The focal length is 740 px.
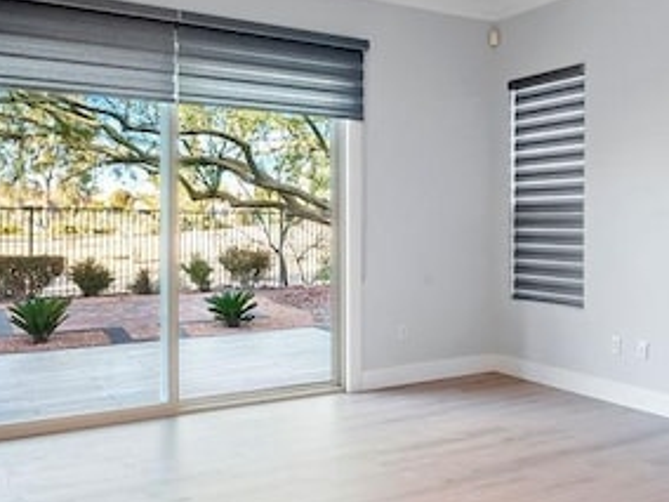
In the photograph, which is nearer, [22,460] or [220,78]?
[22,460]

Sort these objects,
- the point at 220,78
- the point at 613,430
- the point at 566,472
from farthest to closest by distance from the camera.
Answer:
the point at 220,78
the point at 613,430
the point at 566,472

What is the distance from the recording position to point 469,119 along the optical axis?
18.5 feet

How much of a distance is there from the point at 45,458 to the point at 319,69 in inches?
111

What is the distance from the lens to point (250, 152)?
520 centimetres

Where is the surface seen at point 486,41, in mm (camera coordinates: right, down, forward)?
(1196, -1645, 5668)

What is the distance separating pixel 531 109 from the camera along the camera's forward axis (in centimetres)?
539

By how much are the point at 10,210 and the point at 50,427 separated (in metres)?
1.24

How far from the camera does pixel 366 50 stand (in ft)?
17.2

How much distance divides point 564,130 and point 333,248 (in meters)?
1.85

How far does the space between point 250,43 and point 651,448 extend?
3.45 metres

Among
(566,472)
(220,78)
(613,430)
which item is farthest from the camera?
(220,78)

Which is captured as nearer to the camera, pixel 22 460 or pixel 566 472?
pixel 566 472

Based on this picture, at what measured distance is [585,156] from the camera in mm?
4878

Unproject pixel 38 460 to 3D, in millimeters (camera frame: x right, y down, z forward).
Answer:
(-1426, 1042, 4115)

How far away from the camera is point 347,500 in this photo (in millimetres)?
3281

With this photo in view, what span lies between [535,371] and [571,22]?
2.54 m

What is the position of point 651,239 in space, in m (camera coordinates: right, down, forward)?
(1.98, -0.07, 4.38)

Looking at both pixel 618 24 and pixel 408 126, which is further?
pixel 408 126

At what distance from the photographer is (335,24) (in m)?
5.18

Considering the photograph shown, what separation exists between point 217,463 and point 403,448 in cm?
93

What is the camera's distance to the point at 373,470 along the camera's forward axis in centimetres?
366

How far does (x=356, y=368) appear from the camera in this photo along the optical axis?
17.5 feet
